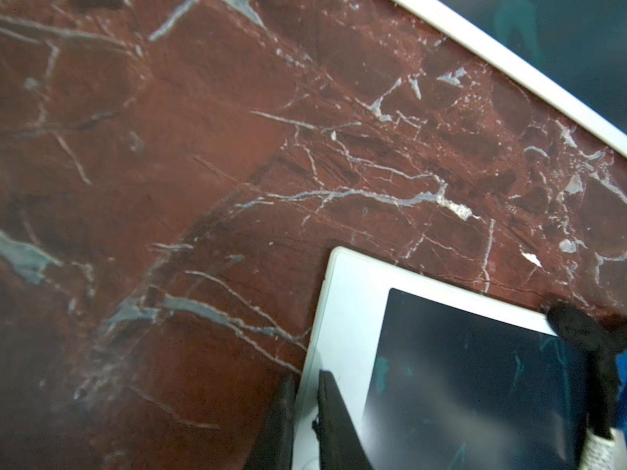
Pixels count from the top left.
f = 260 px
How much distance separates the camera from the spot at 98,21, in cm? 8.0
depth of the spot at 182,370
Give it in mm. 87
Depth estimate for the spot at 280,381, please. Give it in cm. 9.7
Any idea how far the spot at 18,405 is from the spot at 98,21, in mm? 111
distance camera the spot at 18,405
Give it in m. 0.073
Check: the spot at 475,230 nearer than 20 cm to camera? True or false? True.
